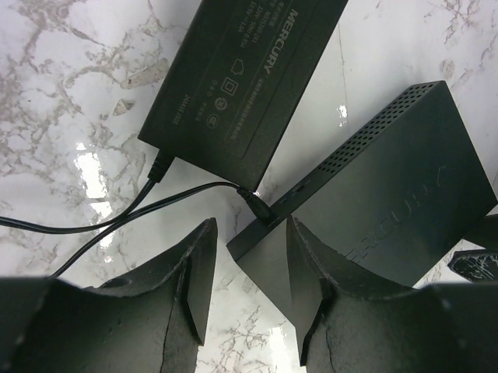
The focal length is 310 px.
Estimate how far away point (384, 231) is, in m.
0.18
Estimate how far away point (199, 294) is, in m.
0.10
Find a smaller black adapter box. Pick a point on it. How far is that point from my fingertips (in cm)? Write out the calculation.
Where the fingertips would meet: pixel (250, 225), depth ≈ 14.9 cm
Smaller black adapter box: pixel (244, 64), depth ≈ 13.1 cm
Ahead = object depth − fingertip depth = 13.1 − 14.9 = -1.8 cm
Right of the fingertips ≈ -0.2 cm
Down from the fingertips ≈ -7.2 cm
Straight-line distance = √(ahead² + right² + down²) = √((-1.8)² + (-0.2)² + (-7.2)²) = 7.4 cm
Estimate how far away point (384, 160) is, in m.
0.17
